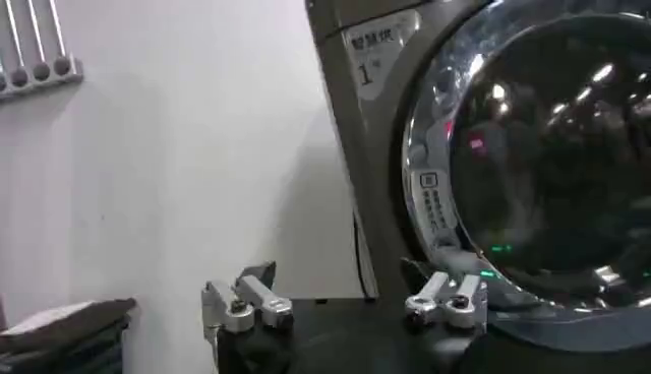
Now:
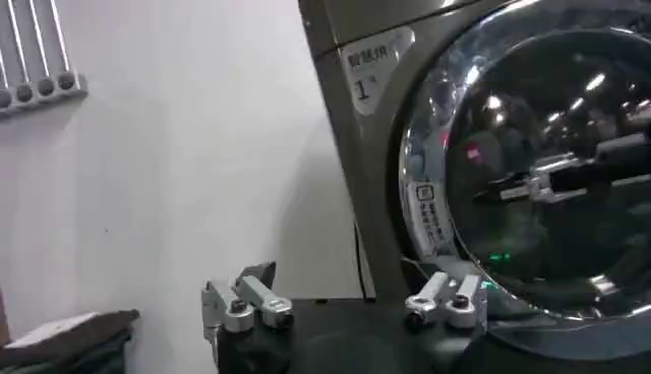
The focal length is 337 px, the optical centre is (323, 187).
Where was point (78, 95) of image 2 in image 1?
[74, 80]
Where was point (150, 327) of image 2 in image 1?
[147, 316]
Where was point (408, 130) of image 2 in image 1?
[412, 118]
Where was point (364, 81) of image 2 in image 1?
[368, 66]
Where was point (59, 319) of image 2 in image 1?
[57, 306]
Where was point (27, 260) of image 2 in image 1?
[23, 247]
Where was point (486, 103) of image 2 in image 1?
[491, 91]
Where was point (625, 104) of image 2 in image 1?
[632, 95]
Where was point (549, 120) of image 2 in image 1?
[555, 111]
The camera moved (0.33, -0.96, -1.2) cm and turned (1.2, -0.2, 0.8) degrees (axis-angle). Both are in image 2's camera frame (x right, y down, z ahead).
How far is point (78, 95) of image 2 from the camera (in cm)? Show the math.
Same point in image 1: (74, 80)
Lens distortion: small
With the camera's turn undone = (74, 80) rotated by (-1.2, 0.2, -0.8) degrees = (76, 91)
Parallax in y = 91 - 95 = -4 px, too small to triangulate
Estimated depth: about 127.8 cm
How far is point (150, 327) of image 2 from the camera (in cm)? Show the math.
Same point in image 1: (147, 316)
Lens distortion: small
With the camera's turn undone = (147, 316) rotated by (-1.2, 0.2, -0.8) degrees = (149, 326)
Parallax in x = 149 - 150 = -1 px, too small to triangulate
Estimated depth: about 116.7 cm
